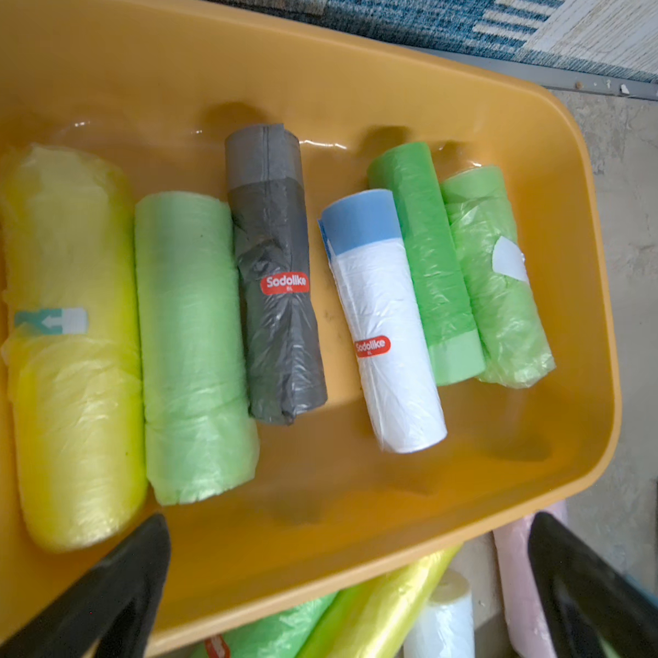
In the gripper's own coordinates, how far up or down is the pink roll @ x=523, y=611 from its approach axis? 195 millimetres down
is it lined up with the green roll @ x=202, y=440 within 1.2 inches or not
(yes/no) no
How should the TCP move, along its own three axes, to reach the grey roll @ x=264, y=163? 44 millimetres left, 70 millimetres up and 141 millimetres forward
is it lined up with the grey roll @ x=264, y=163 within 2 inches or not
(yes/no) no
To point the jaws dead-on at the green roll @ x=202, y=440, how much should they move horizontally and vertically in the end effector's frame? 66 millimetres left and 31 millimetres down
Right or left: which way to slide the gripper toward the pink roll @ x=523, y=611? right
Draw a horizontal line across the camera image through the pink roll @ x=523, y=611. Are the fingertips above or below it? above
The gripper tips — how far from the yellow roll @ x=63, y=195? 165 millimetres
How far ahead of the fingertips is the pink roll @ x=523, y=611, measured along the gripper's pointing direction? 79 millimetres
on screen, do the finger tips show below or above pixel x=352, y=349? below
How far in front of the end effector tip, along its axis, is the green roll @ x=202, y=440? 61 millimetres
